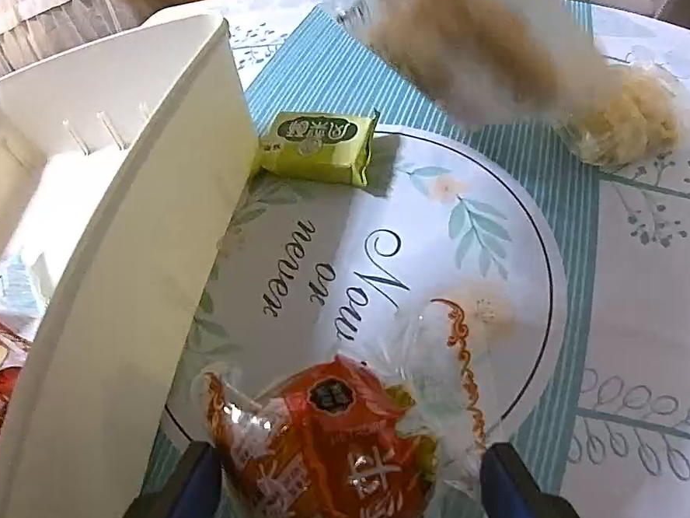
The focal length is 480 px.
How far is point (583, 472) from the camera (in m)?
0.157
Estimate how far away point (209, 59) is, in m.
0.184
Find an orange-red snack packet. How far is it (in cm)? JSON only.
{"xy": [320, 467], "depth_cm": 10.1}
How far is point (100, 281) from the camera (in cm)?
14.8
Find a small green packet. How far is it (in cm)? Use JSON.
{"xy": [303, 145], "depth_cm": 23.3}
